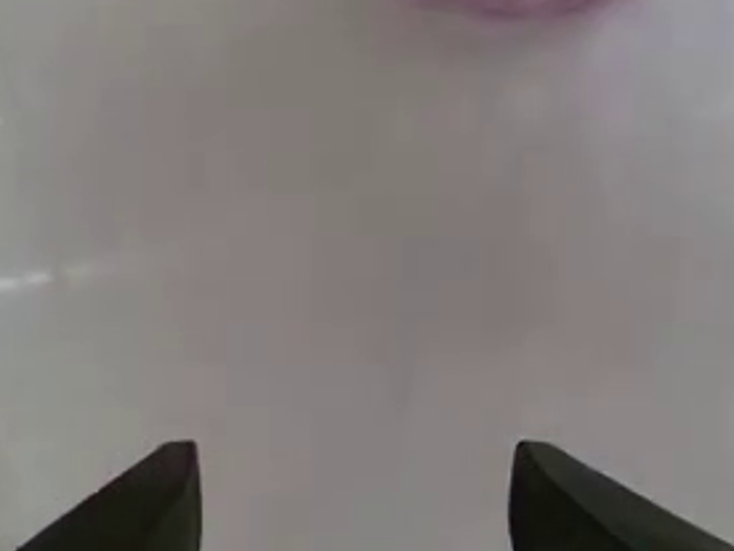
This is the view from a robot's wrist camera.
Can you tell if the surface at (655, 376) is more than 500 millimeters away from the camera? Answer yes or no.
No.
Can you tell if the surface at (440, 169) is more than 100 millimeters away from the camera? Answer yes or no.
Yes.
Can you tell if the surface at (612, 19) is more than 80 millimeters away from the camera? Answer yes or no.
Yes.
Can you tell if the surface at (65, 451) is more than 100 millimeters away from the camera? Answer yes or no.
Yes.
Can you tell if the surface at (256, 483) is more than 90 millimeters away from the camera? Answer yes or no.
Yes.
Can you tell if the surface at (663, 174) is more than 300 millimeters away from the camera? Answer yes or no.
No.
